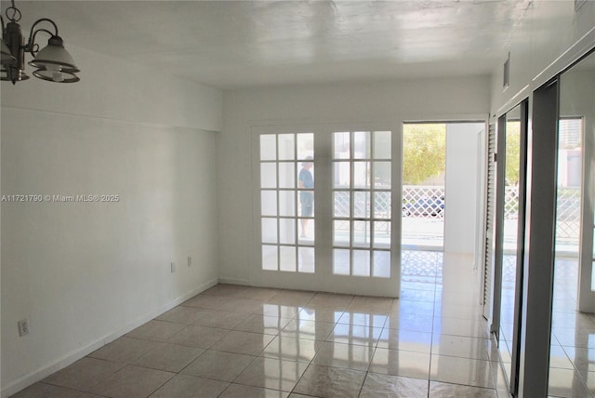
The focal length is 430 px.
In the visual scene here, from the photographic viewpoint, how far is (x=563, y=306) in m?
1.90

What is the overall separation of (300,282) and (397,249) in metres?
1.28

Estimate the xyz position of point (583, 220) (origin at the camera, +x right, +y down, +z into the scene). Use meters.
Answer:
(1.12, 0.09, 1.69)

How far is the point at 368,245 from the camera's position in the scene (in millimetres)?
5098

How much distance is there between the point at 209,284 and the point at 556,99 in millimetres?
4476

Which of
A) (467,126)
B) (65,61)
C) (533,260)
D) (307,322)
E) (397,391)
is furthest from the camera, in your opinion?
(467,126)

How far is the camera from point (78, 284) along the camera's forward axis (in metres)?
3.52

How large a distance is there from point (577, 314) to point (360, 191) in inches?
134

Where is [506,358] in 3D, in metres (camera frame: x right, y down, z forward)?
(1.57, 1.20, 3.25)

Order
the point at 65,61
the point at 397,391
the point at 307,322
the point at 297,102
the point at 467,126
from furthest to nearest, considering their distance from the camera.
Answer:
the point at 467,126
the point at 297,102
the point at 307,322
the point at 397,391
the point at 65,61

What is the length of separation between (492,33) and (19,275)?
380cm

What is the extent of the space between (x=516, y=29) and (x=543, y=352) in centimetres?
212

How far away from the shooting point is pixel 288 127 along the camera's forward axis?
5273 millimetres

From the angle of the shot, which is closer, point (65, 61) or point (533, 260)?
point (65, 61)

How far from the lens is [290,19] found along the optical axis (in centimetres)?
282

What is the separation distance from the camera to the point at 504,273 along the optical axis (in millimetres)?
3406

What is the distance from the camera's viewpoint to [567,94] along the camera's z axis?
186cm

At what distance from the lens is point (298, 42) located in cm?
334

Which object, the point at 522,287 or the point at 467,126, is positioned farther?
the point at 467,126

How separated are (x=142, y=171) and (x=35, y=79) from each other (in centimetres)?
139

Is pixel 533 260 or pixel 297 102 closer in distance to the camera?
pixel 533 260

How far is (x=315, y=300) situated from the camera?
4.98 metres

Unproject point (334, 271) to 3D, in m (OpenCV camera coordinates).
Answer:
(0.45, 0.89, 5.27)
